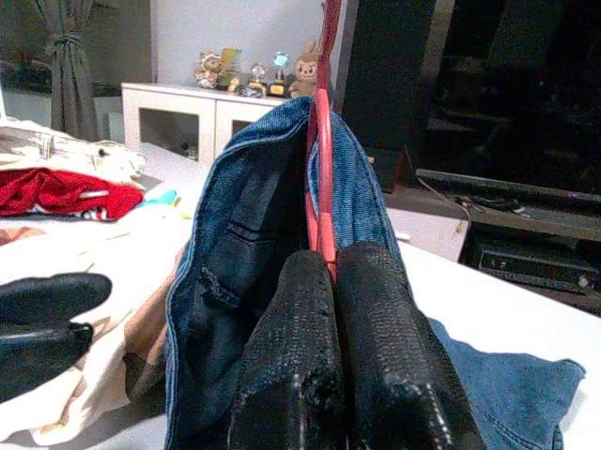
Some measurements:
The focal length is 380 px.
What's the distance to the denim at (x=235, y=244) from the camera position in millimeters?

around 230 mm

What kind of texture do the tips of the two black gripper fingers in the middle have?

They have a rough, finely ridged or woven-looking texture.

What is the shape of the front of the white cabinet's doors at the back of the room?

Rectangular

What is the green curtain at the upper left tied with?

The curtain is grey, not green

